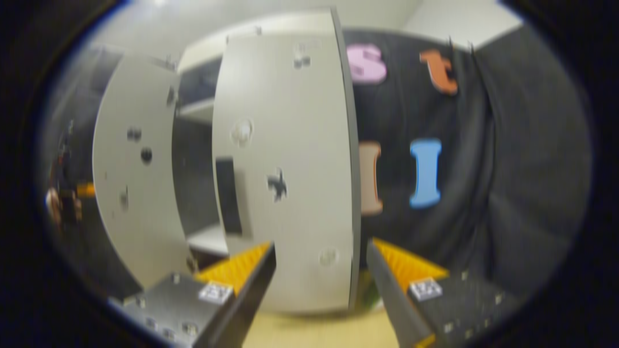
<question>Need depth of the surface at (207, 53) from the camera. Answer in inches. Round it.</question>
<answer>16 in</answer>
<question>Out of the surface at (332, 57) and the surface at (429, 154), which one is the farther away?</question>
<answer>the surface at (429, 154)</answer>
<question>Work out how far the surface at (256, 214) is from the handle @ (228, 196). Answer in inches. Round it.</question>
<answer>3 in</answer>
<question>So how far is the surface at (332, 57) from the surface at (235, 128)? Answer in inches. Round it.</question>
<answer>11 in</answer>
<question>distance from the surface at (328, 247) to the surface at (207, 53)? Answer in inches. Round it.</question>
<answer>29 in</answer>
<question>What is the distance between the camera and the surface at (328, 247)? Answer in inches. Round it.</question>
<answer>15 in</answer>
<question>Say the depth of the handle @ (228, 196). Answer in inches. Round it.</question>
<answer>13 in</answer>
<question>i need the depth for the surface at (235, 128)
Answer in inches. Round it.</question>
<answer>14 in</answer>
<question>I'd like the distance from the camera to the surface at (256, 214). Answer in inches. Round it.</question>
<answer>15 in</answer>
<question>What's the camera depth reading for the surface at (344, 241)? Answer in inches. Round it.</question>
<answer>15 in</answer>
